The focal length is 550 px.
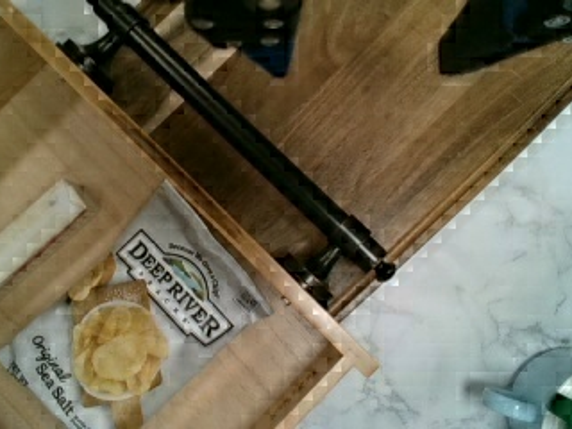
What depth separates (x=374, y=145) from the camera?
45.5 centimetres

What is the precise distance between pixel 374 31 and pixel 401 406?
30.7 centimetres

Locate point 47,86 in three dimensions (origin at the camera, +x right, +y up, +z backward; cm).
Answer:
(-19.8, 10.6, -44.8)

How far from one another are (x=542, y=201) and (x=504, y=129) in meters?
0.07

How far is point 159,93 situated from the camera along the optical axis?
1.502 feet

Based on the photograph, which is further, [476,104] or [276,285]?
[476,104]

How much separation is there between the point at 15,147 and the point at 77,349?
0.18 m

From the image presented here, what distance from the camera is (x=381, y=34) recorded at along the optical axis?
462mm

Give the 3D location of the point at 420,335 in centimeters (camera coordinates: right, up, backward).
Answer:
(10.9, -9.7, -45.4)

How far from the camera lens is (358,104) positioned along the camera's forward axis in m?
0.46

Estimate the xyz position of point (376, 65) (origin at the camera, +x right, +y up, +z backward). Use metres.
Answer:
(0.074, 0.124, -0.460)

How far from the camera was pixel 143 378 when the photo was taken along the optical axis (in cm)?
38.5

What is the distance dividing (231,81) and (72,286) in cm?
20.9

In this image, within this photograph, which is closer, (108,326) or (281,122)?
(108,326)

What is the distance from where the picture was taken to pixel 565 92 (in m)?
0.46

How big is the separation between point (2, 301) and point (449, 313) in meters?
0.36

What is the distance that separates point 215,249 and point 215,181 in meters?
0.07

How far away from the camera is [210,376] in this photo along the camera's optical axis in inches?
16.82

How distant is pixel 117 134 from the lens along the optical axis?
44.5 centimetres

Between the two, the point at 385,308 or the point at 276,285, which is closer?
the point at 276,285

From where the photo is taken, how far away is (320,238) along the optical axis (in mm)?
448
